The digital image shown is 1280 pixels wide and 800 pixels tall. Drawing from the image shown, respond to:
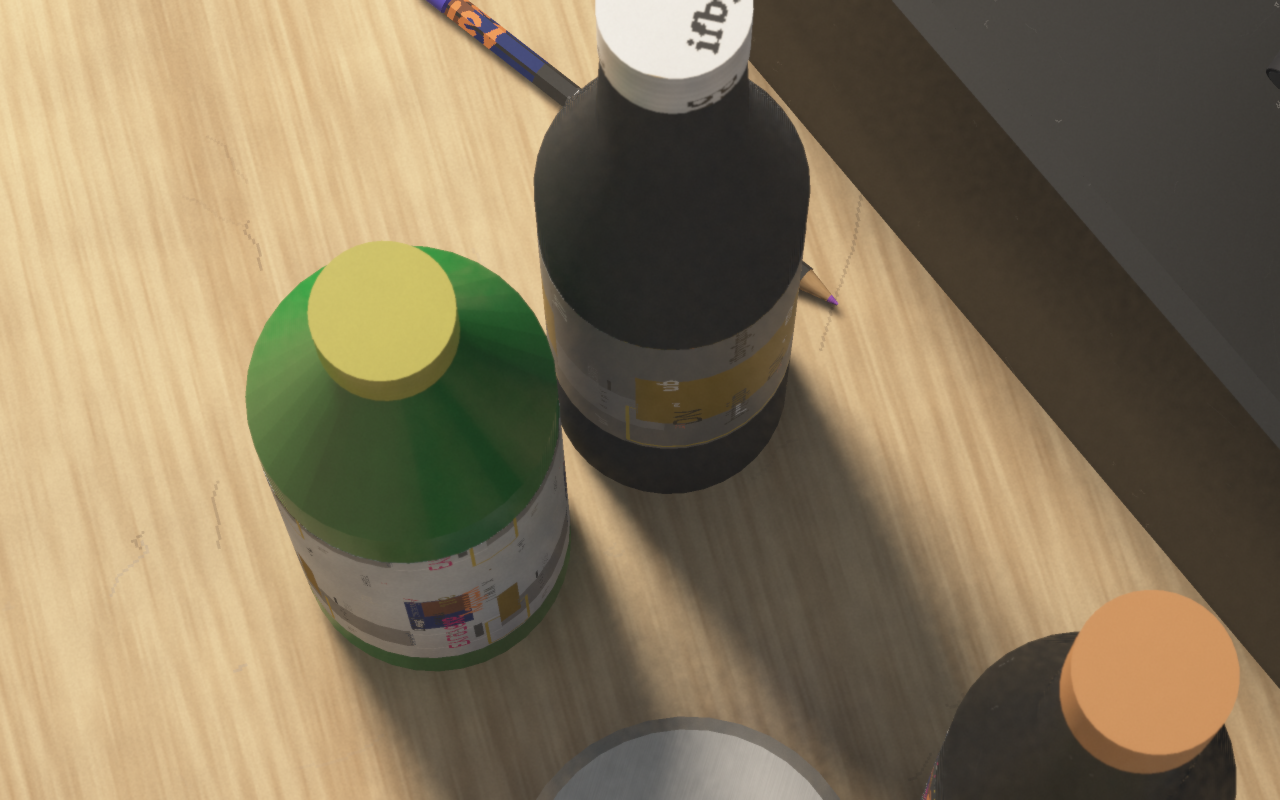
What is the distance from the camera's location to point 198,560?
2.741 ft

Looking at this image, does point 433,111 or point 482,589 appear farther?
point 433,111

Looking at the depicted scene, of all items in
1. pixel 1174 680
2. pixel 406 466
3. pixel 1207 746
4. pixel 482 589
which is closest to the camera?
pixel 1174 680

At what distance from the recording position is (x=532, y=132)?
870 mm

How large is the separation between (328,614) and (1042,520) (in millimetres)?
181

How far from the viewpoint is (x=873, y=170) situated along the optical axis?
0.843 m

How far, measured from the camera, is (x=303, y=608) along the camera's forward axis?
832 millimetres

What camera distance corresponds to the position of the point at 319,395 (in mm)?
691

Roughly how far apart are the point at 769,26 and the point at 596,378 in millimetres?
124

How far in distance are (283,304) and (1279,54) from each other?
24.5 centimetres

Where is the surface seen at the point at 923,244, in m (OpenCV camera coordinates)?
(0.072, -0.040, 0.846)

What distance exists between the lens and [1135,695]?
1.930 feet

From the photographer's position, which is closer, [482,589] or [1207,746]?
[1207,746]

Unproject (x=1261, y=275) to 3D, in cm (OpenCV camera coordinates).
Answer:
(16.0, -3.2, 85.4)

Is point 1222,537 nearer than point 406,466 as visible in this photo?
No

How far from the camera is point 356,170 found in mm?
867

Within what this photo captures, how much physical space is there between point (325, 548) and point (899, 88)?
176 millimetres

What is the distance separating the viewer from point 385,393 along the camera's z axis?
0.672m

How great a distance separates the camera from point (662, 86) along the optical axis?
629 mm

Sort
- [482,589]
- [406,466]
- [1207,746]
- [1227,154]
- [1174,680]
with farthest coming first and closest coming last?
[1227,154] > [482,589] > [406,466] > [1207,746] > [1174,680]

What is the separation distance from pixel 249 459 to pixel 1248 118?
27.4cm

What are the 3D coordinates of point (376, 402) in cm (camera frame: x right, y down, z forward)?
(-5.4, 0.1, 68.3)

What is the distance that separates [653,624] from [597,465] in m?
0.043
